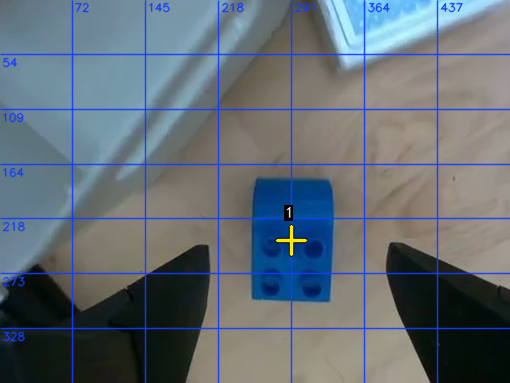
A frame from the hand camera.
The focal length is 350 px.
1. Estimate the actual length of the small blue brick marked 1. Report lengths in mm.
49
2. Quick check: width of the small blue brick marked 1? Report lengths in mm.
31
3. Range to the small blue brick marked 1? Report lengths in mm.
133
